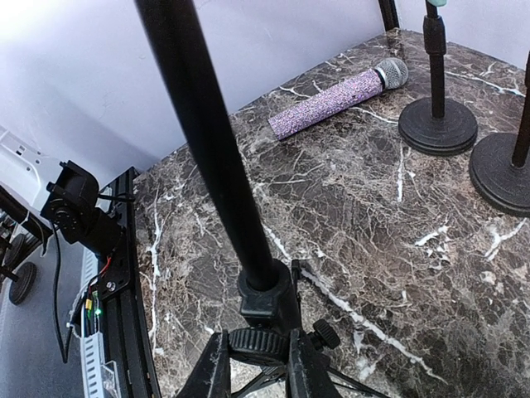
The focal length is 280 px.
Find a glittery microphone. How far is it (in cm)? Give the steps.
Position in the image: (391, 72)
Edge pixels: (333, 86), (345, 109)
Span in pixels = √((345 − 333)² + (109 − 86)²) = 26 px
Real span ≈ 3.7 cm
Depth = focal length × real span / span in pixels = 280 × 3.7 / 26 = 39.8 cm
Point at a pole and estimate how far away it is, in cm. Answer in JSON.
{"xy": [170, 21], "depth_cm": 4.2}
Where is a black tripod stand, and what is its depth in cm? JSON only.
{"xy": [275, 344], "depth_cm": 8.1}
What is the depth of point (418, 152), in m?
0.303
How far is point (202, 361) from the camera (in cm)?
7.3
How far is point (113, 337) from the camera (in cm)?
30.5
